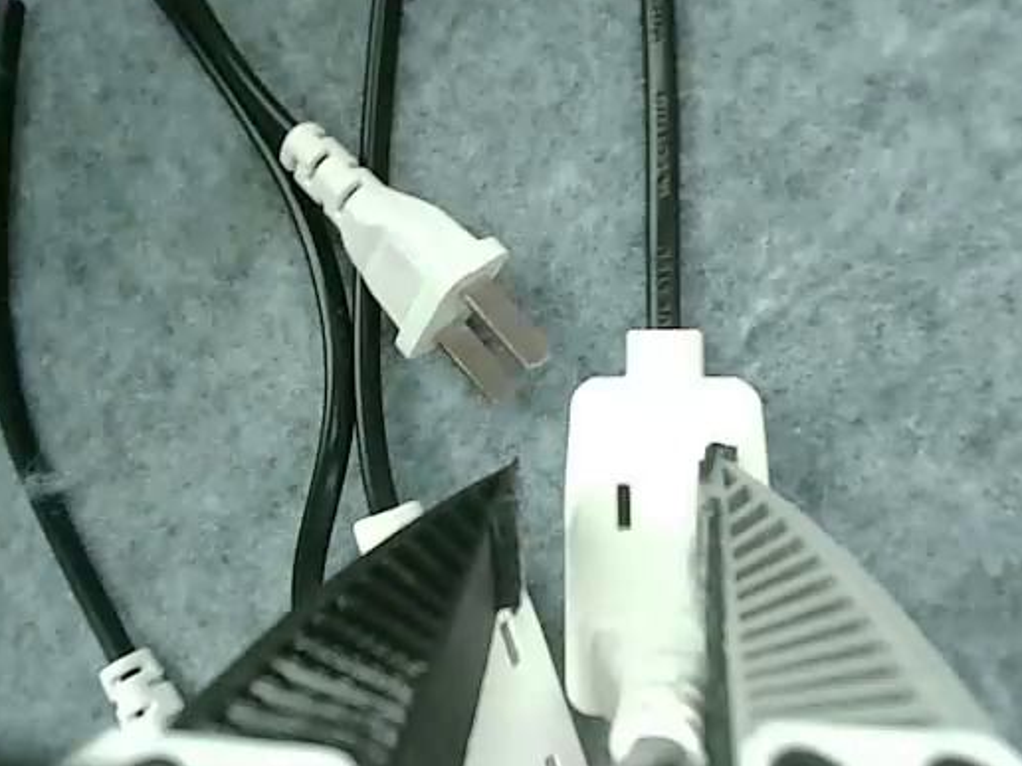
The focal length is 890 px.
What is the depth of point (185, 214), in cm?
15.2
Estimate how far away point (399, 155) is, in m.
0.144
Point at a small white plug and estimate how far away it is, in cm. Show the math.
Location: (143, 695)
Edges: (113, 707), (168, 680)
Span in pixels = √((168 - 113)² + (707 - 680)²) = 61 px
Real span ≈ 1.1 cm
Distance from the camera = focal length · real span / span in pixels = 890 · 1.1 / 61 = 16.0 cm
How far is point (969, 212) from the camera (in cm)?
12.9
